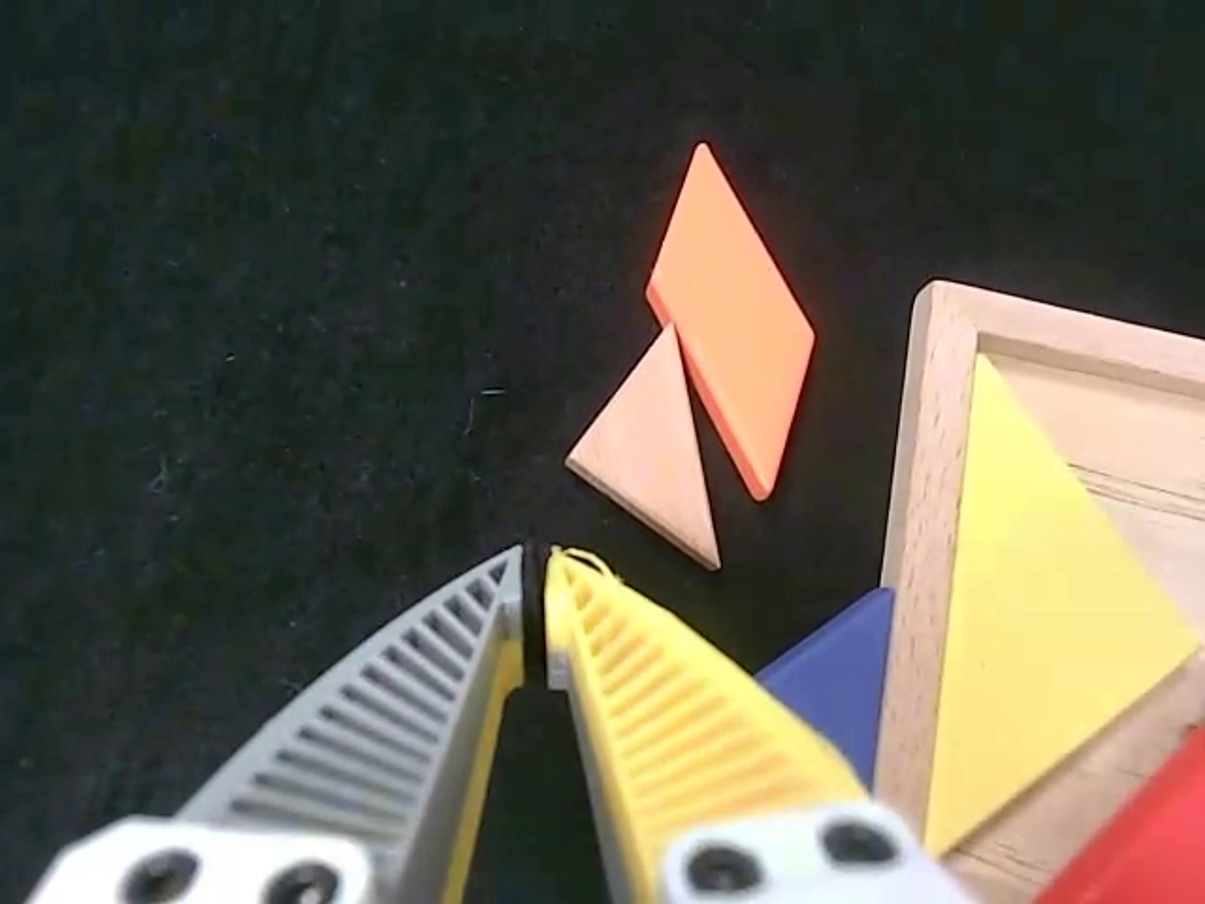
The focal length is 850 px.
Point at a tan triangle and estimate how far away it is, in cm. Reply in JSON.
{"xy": [650, 452], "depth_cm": 16.0}
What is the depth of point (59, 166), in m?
0.173
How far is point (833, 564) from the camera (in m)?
0.165
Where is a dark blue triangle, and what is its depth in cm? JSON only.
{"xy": [836, 669], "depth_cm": 15.2}
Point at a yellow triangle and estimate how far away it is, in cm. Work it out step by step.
Pixel: (1027, 603)
Edges: (951, 601), (1189, 628)
Apparent span = √((1189 − 951)² + (628 − 601)²) = 240 px
Physical span ≈ 4.6 cm
Depth = focal length × physical span ÷ apparent span = 850 × 4.6 ÷ 240 = 16.3 cm
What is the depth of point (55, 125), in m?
0.175
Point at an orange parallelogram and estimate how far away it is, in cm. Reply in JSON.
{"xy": [737, 321], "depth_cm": 16.9}
